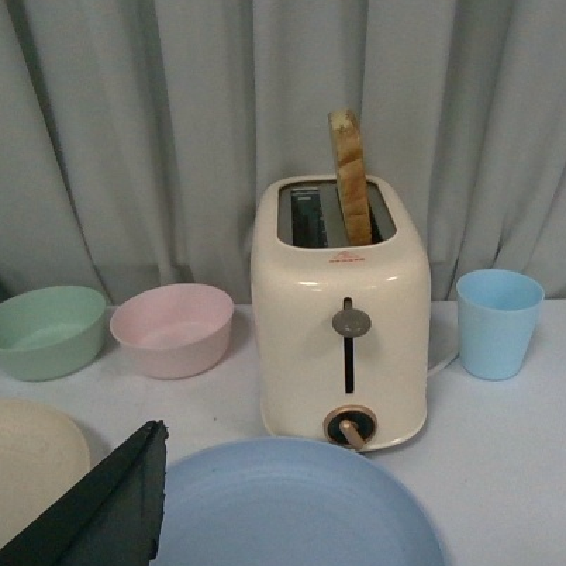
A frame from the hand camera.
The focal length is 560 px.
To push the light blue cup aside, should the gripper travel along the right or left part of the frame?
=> Right
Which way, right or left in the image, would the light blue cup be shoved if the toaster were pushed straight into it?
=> Right
